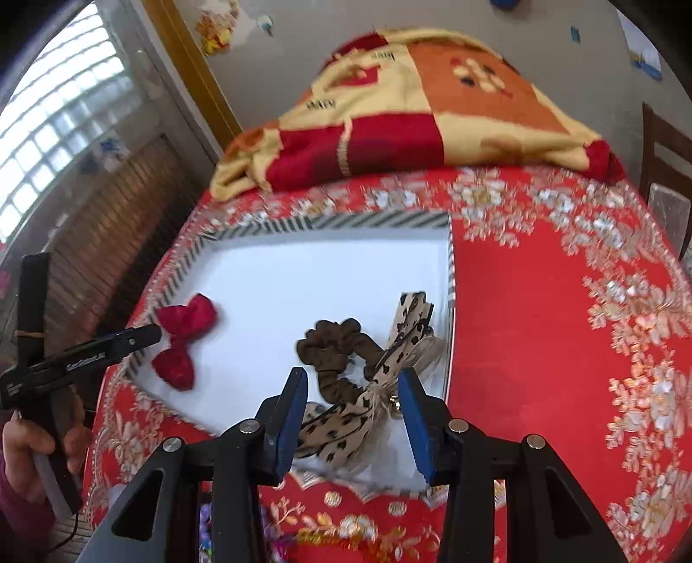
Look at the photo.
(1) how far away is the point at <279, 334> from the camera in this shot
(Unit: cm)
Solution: 24.0 centimetres, roughly.
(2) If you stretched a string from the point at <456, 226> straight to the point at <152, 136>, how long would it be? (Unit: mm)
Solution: About 696 millimetres, straight-line.
